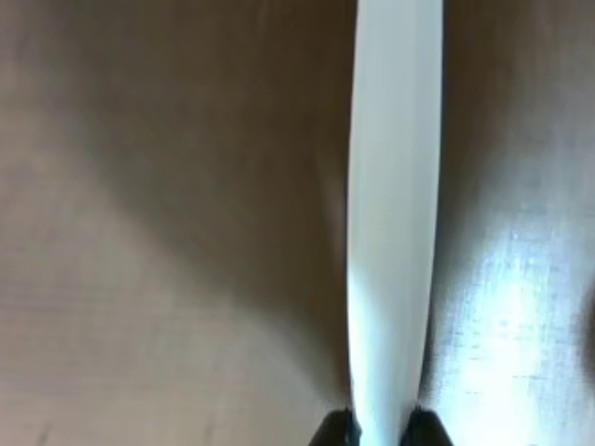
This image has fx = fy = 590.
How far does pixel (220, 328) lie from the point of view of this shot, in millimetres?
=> 94 mm
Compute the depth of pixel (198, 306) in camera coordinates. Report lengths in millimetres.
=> 92 mm
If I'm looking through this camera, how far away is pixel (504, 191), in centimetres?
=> 7.3 cm
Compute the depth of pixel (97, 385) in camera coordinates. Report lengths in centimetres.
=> 10.7 cm
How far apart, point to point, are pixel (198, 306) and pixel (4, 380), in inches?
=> 1.7 in
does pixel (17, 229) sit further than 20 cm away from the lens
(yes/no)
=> no
